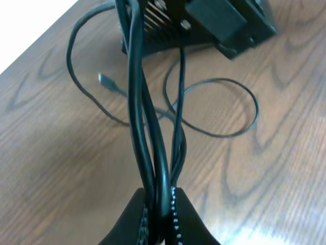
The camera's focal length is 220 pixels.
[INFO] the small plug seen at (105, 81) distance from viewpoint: 45.9 centimeters.
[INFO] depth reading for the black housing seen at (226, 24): 10.9 centimeters.
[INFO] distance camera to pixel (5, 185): 39.3 centimeters.
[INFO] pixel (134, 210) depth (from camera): 7.2 centimeters.
